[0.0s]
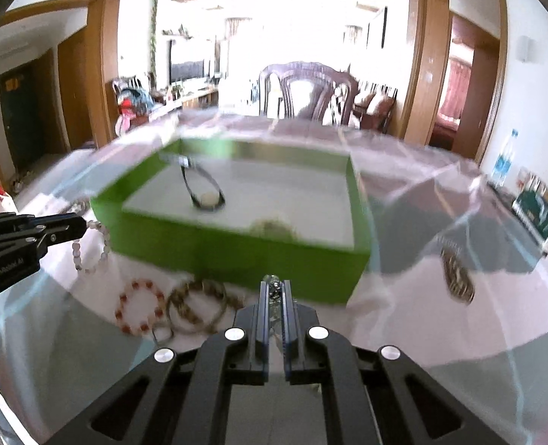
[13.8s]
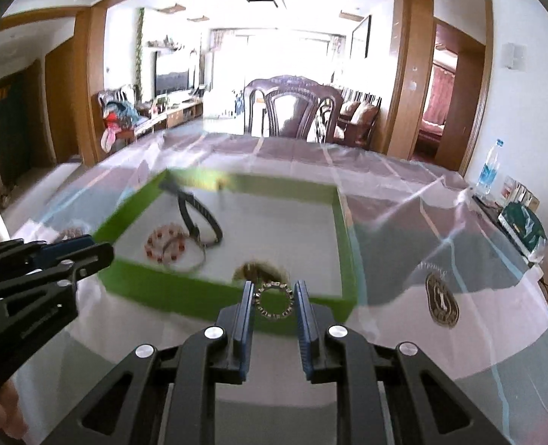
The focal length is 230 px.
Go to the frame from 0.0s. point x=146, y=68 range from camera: 2681 millimetres
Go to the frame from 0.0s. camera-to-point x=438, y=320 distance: 181 millimetres
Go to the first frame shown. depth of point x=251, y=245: 175 millimetres
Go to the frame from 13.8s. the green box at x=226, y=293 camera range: 180 millimetres
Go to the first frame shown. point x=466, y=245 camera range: 279 millimetres
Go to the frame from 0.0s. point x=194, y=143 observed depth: 350 millimetres
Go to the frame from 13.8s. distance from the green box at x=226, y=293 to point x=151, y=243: 182 millimetres
